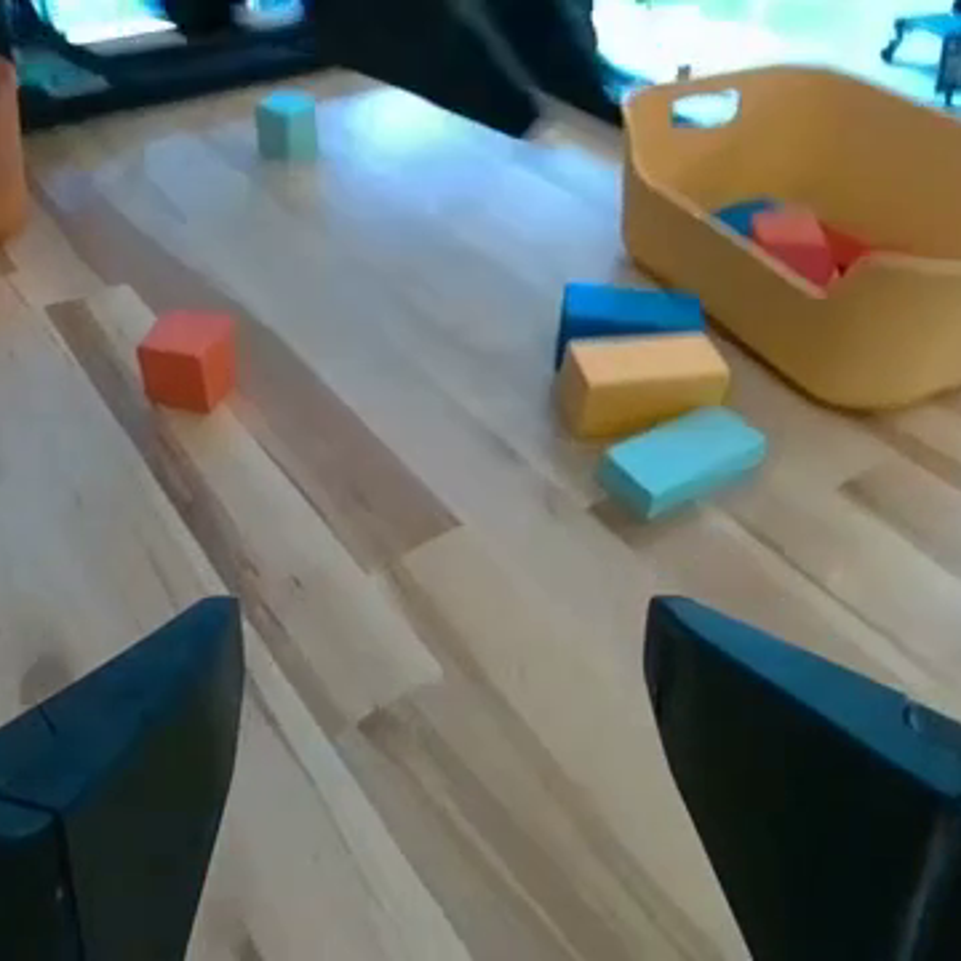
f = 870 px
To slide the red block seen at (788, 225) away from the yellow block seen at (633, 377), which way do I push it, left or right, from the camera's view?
Right.
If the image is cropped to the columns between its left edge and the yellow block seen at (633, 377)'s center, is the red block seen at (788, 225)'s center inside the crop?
No.
